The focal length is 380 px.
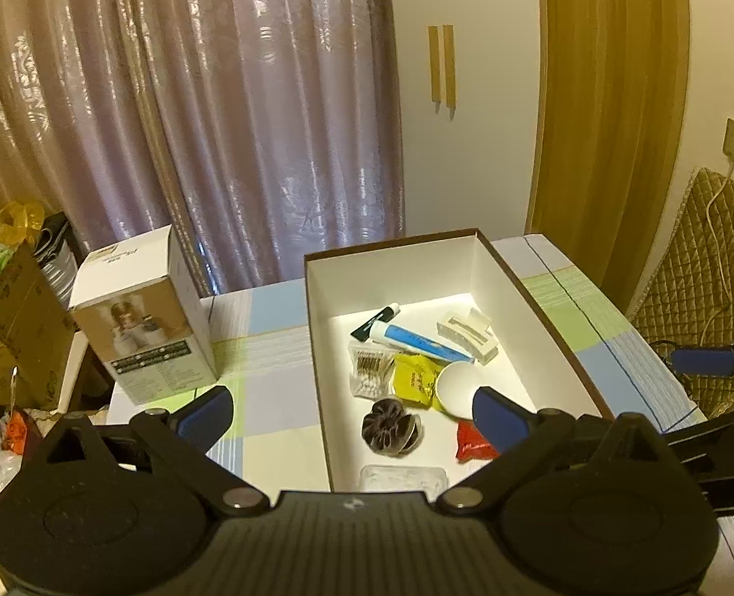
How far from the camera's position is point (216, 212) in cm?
133.8

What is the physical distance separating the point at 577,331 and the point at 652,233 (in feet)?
2.020

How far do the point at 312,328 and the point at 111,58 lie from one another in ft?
3.941

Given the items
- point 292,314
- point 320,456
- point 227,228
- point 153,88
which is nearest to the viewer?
point 320,456

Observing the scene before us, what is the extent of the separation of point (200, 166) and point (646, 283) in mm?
1511

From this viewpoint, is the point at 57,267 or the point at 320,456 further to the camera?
the point at 57,267

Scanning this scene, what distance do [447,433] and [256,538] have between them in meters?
0.375

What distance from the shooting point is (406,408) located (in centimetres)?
42.0

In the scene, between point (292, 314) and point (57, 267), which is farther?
point (57, 267)

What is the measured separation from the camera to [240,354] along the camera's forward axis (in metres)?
0.498

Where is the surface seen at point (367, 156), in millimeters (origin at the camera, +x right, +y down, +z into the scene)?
(5, -533, 1350)

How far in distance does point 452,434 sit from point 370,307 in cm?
22.5

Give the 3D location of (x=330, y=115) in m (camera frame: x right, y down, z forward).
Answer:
(-0.126, -0.653, 1.223)

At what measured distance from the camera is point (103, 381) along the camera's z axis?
1.144 m

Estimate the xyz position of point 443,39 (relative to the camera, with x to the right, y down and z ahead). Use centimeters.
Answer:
(19.2, -62.6, 74.0)

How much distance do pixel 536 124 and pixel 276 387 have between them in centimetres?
59.7

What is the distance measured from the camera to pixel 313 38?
3.405 ft

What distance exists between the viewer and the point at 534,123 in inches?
22.32

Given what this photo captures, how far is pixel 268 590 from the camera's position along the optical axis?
3.8 centimetres

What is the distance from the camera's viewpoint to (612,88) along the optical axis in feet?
1.701

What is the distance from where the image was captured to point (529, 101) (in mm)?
554

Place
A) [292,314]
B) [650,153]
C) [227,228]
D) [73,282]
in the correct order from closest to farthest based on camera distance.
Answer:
[292,314] < [650,153] < [73,282] < [227,228]

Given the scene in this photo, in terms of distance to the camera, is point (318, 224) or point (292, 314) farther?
point (318, 224)
